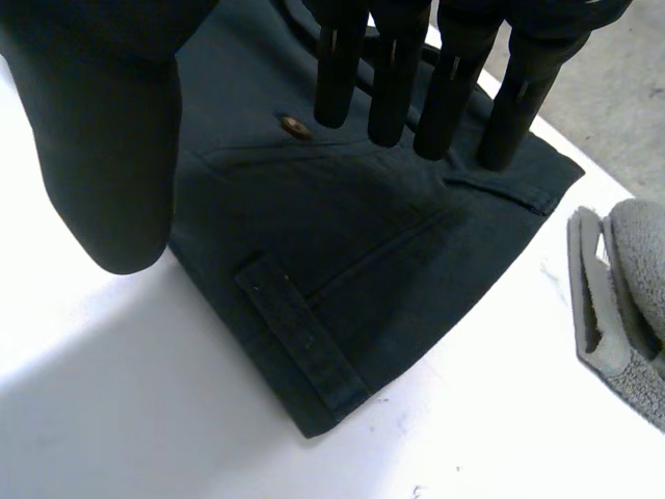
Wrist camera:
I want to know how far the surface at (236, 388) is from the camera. 0.139 m.
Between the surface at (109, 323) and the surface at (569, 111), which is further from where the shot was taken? The surface at (569, 111).
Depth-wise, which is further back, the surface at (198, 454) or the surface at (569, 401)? The surface at (569, 401).
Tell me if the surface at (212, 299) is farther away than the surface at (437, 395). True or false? False.
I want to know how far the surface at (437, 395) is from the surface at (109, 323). 0.135 m.
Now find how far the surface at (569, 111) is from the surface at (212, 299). 0.612 m.
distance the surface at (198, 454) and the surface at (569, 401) 0.199 m.
